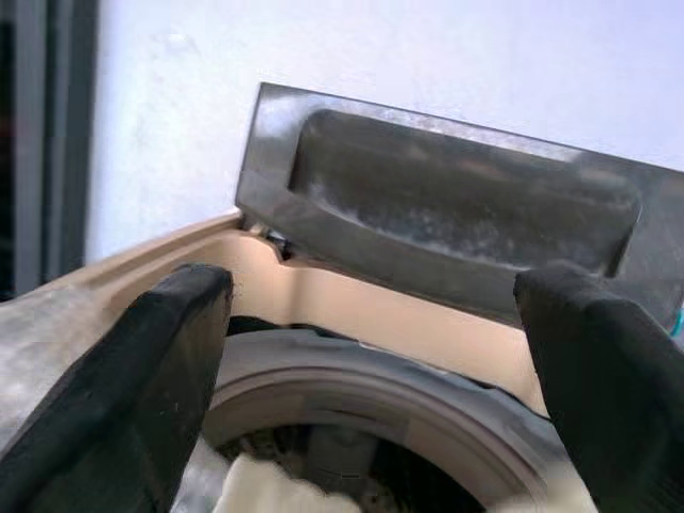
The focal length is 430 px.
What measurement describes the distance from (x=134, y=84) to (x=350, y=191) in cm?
40.5

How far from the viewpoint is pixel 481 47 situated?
523mm

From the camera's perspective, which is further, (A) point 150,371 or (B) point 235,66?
(B) point 235,66

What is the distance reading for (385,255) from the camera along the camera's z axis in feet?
1.464

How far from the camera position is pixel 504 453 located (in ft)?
1.439

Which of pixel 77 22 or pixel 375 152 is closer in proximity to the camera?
pixel 375 152

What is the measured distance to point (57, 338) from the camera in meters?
0.209

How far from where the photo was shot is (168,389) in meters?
0.066

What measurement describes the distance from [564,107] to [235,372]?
48.3 centimetres

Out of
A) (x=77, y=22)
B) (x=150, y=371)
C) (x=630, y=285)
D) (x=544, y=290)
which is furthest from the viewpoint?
(x=77, y=22)

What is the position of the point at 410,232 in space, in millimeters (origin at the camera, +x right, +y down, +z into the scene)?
(71, -21, 441)

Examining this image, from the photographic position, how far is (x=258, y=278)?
467 mm

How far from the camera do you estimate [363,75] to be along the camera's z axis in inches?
22.04

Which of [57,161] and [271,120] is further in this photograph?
[57,161]

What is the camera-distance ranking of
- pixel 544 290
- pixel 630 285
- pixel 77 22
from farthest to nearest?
pixel 77 22 → pixel 630 285 → pixel 544 290

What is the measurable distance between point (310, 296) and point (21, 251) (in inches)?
20.53

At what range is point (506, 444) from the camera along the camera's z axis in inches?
17.24

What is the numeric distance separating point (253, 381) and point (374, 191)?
0.753 ft

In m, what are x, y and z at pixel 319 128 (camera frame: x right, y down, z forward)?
(-0.023, -0.130, 0.454)

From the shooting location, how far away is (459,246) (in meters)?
0.431

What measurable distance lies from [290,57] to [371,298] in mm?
345

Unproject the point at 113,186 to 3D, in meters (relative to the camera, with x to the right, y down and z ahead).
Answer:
(-0.361, -0.105, 0.683)

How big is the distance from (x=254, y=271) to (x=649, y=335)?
423 millimetres
